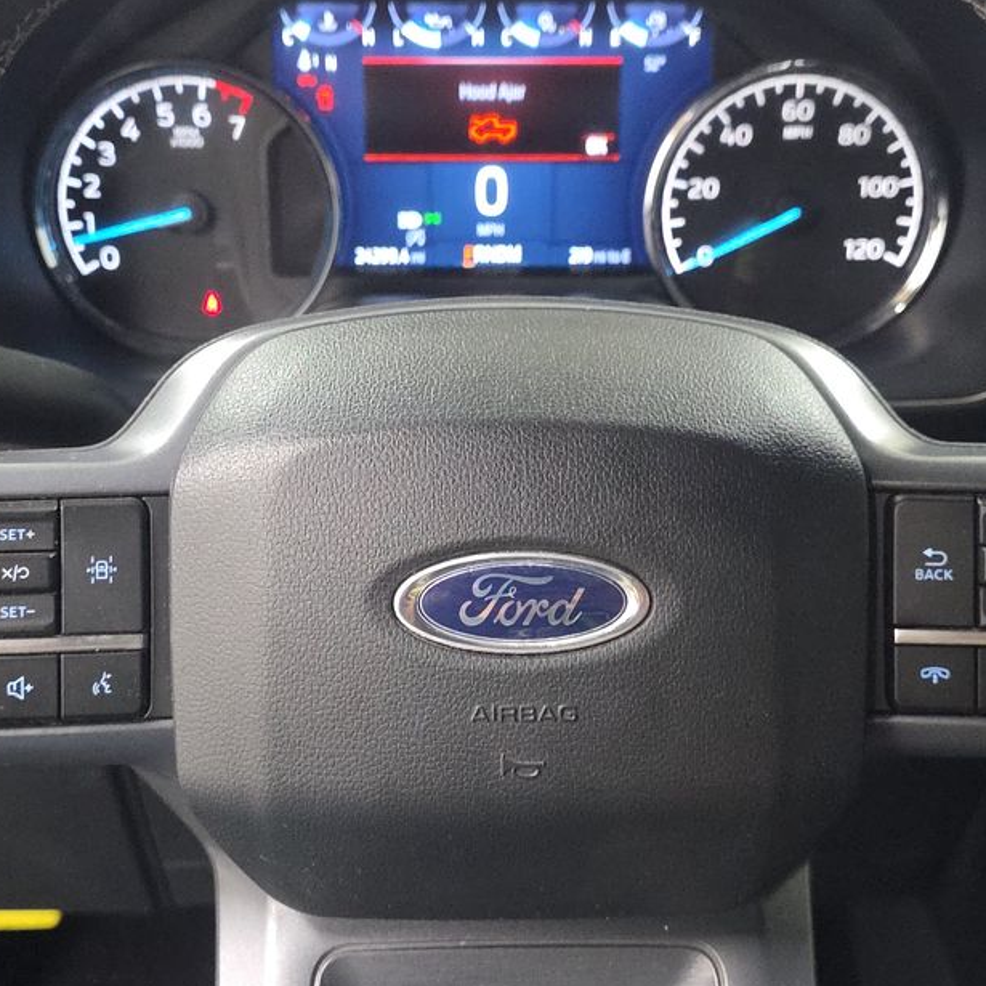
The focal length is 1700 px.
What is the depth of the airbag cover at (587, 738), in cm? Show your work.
Endpoints: (171, 609), (869, 609)
Physical span ≈ 16.7 cm
Apparent span = 869 − 171 = 698 px
Depth = focal length × physical span ÷ apparent span = 1700 × 16.7 ÷ 698 = 40.7 cm
